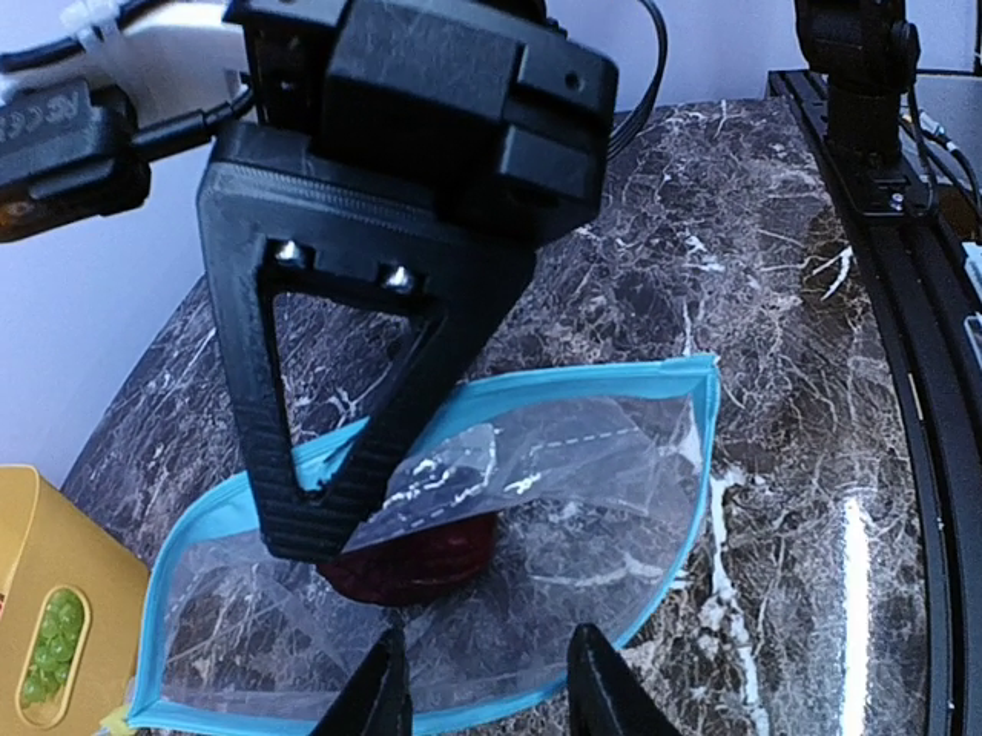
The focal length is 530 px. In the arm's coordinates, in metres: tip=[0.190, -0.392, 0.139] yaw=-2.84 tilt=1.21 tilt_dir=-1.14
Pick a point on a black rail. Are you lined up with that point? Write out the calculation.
Black rail: at (921, 307)
Spot straight below the gripper: (592, 711)
Gap right in the image ≈ 0.230 m
Gap up in the image ≈ 0.162 m
Image right, in the arm's axes = (cos(yaw), sin(yaw)) = (cos(-2.84), sin(-2.84)) = (-0.955, -0.297)
Image up, in the arm's axes = (-sin(yaw), cos(yaw)) = (0.297, -0.955)
Move = gap right * image right + gap up * image up = 0.230 * (-0.955, -0.297) + 0.162 * (0.297, -0.955) = (-0.172, -0.223) m
Target = tip + move = (0.190, -0.392) + (-0.172, -0.223) = (0.018, -0.615) m
Length of the move = sqrt((-0.172)^2 + (-0.223)^2) = 0.282 m
Lined up (within 0.02 m)? 0.282 >= 0.02, so no
